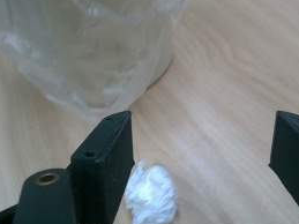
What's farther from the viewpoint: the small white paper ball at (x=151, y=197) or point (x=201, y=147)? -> Point (x=201, y=147).
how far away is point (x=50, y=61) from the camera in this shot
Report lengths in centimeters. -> Approximately 16.4 cm.
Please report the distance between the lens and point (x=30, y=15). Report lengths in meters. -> Approximately 0.145 m.
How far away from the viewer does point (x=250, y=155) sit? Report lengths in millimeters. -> Approximately 174 mm.
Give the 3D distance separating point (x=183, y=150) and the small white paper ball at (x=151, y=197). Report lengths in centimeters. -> Approximately 4.9 cm.
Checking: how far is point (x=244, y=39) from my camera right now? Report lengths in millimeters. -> Approximately 247 mm.
